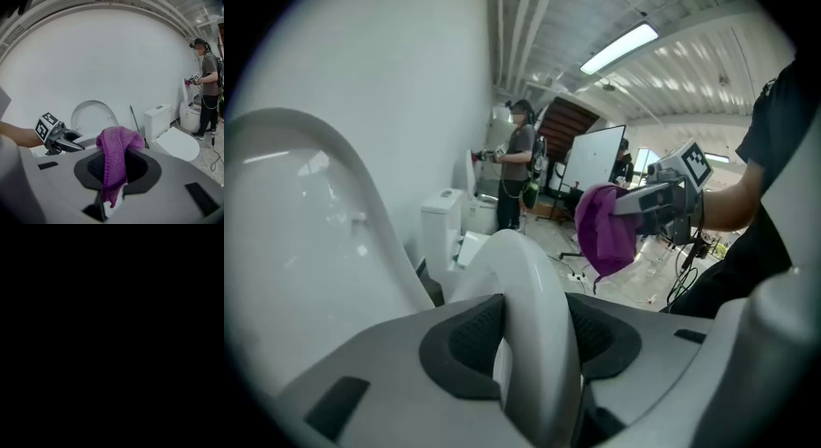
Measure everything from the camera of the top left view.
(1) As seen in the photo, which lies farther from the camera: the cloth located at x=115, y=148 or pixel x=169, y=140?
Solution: pixel x=169, y=140
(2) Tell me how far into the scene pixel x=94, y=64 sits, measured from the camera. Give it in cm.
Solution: 69.3 centimetres
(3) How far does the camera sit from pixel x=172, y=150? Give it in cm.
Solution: 43.8 centimetres
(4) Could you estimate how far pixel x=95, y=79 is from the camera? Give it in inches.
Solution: 29.1 inches
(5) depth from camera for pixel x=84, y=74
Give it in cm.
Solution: 70.1 centimetres
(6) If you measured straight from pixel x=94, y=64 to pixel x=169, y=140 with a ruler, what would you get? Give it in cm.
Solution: 123.0 centimetres
